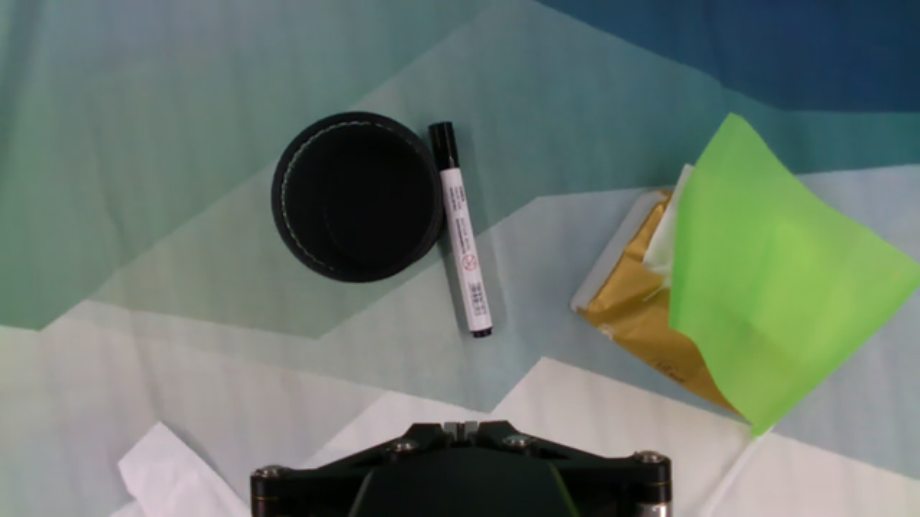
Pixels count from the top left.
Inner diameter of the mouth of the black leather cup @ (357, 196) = 3.2 inches
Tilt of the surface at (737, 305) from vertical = 61°
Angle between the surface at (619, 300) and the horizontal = 10°
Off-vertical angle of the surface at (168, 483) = 79°
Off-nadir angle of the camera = 1°
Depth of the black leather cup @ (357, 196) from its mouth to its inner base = 3.6 inches
